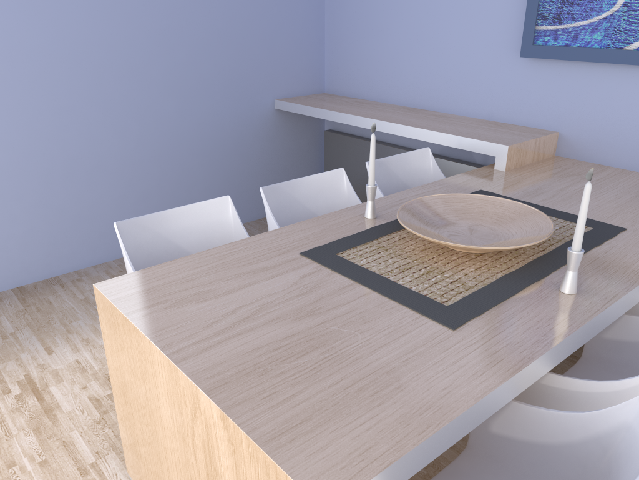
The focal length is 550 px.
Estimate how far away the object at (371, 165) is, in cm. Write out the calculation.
Edge pixels: (372, 124), (370, 219)
Physical span ≈ 33.9 cm
Span in pixels = √((372 - 370)² + (219 - 124)²) = 95 px
Distance from the camera = focal length · physical span / span in pixels = 550 · 33.9 / 95 = 196.3 cm
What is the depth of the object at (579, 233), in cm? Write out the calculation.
Edge pixels: (590, 169), (568, 294)
Physical span ≈ 33.1 cm
Span in pixels = √((590 - 568)² + (294 - 169)²) = 127 px
Distance from the camera = focal length · physical span / span in pixels = 550 · 33.1 / 127 = 143.3 cm
